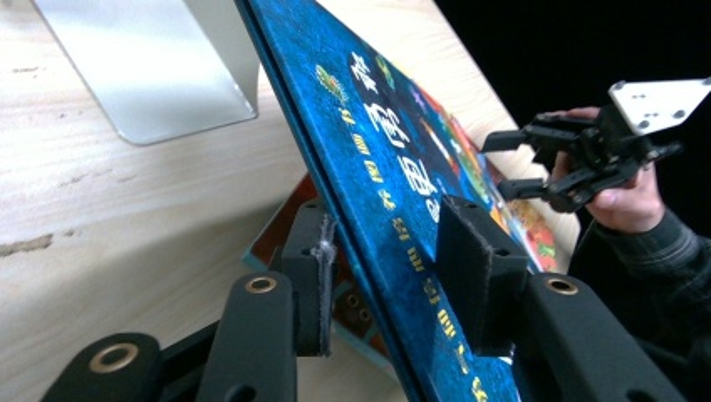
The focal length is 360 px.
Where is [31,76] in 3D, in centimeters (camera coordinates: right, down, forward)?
(-15.0, -5.8, 16.7)

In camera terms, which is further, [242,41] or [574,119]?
[574,119]

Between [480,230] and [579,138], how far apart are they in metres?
0.344

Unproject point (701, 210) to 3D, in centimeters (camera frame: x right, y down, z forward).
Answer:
(97.8, 2.8, 101.4)

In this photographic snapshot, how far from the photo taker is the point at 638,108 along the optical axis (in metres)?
0.304

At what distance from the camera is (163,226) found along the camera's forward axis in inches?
6.89

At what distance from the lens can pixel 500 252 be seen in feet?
0.244

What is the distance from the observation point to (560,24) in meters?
0.987

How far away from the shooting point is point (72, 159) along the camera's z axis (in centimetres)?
16.3

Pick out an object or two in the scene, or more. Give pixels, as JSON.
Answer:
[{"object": "raised cover", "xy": [394, 143]}]

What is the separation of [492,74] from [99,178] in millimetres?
1168

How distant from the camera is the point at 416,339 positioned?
0.079 m

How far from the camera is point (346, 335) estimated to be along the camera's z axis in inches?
7.18

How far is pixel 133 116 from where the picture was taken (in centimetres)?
18.9

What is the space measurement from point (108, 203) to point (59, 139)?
3.6 cm

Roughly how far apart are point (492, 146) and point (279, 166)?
233 mm

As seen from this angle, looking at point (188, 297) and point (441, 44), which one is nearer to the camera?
point (188, 297)

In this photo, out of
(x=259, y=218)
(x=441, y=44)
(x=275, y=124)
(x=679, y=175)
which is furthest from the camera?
(x=679, y=175)
